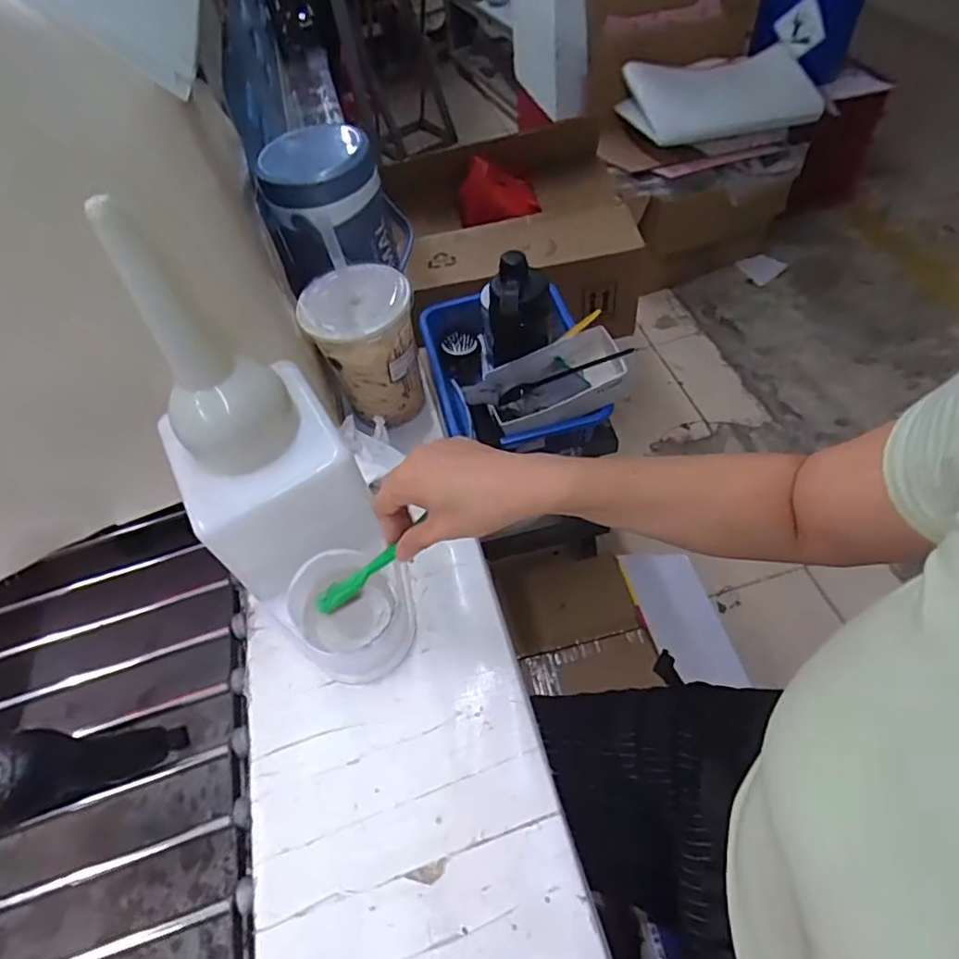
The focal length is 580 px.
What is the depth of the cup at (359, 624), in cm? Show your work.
Edges: (349, 549), (349, 684)
Real size ≈ 11.5 cm
Apparent size = 684 − 549 = 135 px
Distance from the camera = focal length × real size / apparent size = 580 × 11.5 / 135 = 49.4 cm
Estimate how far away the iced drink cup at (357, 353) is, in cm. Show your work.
Edges: (368, 264), (368, 420)
Real size ≈ 16.9 cm
Apparent size = 420 − 264 = 156 px
Distance from the camera = focal length × real size / apparent size = 580 × 16.9 / 156 = 62.8 cm
